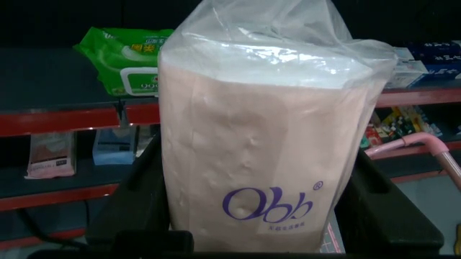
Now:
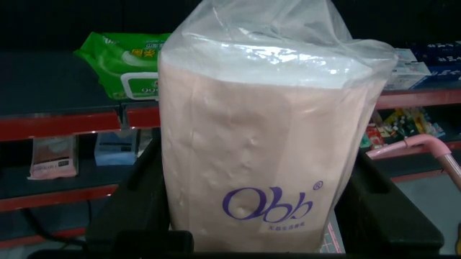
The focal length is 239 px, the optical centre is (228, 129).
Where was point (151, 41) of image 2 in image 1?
[151, 36]
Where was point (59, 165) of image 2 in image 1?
[57, 164]
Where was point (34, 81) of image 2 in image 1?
[32, 77]
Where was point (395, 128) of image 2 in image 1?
[393, 128]
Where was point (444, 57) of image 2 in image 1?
[441, 56]
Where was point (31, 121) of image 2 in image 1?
[29, 116]
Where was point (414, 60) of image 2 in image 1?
[411, 59]
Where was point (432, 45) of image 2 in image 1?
[429, 44]
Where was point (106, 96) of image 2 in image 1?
[105, 92]
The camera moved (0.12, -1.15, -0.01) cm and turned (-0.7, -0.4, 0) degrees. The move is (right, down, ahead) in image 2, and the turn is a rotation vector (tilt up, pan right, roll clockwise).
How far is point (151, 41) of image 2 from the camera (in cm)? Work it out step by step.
Same point in image 1: (151, 36)
Lens distortion: small
With the camera's turn undone = (151, 36) rotated by (0.7, 0.4, 0) degrees = (152, 33)
Disparity in y = 33 - 41 = -8 px, too small to triangulate
Estimated depth ≈ 35.6 cm
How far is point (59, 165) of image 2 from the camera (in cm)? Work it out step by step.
Same point in image 1: (57, 164)
Lens distortion: small
With the camera's turn undone = (57, 164) rotated by (0.7, 0.4, 0) degrees = (60, 161)
Disparity in y = 161 - 165 = -4 px, too small to triangulate
Estimated depth ≈ 70.1 cm
